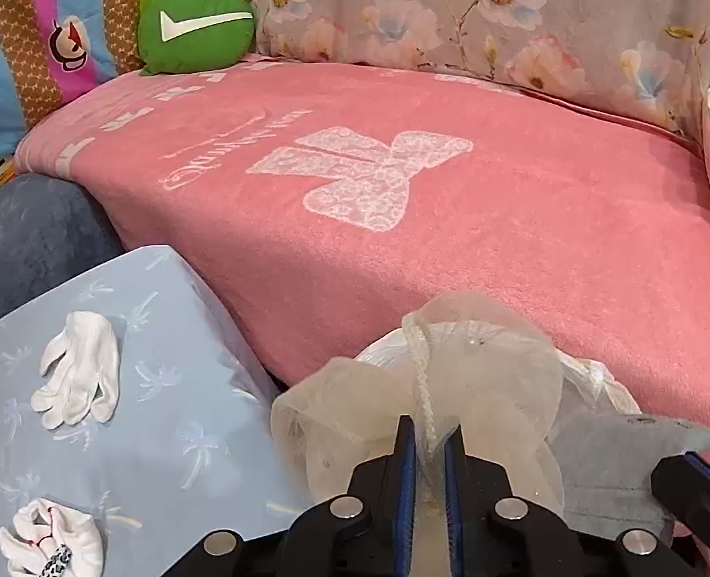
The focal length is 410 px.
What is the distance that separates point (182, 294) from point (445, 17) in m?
0.786

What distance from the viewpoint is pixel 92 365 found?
0.971ft

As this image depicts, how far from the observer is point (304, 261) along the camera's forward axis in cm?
39.5

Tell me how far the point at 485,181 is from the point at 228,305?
1.134 ft

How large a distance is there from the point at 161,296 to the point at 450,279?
28.2 centimetres

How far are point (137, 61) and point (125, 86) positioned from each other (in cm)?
15.4

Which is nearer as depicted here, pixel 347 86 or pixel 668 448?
pixel 668 448

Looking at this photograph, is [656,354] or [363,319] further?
[363,319]

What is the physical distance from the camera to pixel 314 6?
874 mm

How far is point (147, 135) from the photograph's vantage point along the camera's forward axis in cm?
60.8

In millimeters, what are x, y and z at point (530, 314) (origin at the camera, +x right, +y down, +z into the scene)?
(141, 20, 311)

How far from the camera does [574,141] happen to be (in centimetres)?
57.7

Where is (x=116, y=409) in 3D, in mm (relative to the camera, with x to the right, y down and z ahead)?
(-201, 92, 289)

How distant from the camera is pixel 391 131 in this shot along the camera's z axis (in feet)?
1.876

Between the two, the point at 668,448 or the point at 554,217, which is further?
the point at 554,217

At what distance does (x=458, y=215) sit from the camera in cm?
40.9

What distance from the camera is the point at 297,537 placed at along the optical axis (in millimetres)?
67

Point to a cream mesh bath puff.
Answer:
(423, 395)
